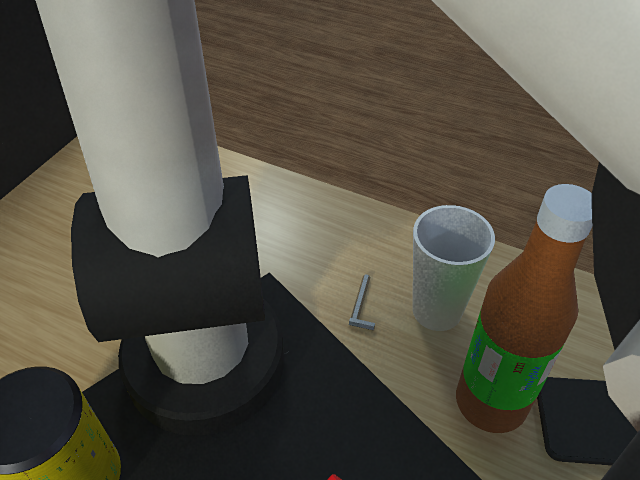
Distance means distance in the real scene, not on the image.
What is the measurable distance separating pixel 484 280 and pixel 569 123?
1.529 ft

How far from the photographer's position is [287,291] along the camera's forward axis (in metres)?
0.600

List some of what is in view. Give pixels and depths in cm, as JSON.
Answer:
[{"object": "hex key", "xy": [359, 305], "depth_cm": 58.0}, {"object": "bottle", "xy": [526, 316], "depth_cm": 39.5}]

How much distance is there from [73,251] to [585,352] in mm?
430

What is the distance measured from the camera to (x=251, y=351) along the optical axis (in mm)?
515

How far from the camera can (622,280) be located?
165 millimetres

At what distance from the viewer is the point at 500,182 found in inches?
63.35

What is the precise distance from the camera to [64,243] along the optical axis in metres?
0.645

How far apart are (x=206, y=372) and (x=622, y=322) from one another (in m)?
0.370

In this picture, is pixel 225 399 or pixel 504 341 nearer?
pixel 504 341

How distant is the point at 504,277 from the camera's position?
40.6 centimetres

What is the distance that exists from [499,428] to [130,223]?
325 millimetres

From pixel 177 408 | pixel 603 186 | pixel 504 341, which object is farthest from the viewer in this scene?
pixel 177 408

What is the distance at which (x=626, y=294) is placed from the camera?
16.4cm

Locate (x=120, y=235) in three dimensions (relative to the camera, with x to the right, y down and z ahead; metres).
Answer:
(-0.124, -0.003, 0.387)

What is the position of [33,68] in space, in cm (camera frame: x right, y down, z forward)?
(-30.7, -18.4, 66.9)

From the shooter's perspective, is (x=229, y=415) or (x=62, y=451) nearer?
(x=62, y=451)

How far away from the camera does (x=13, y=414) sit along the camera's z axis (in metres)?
0.399
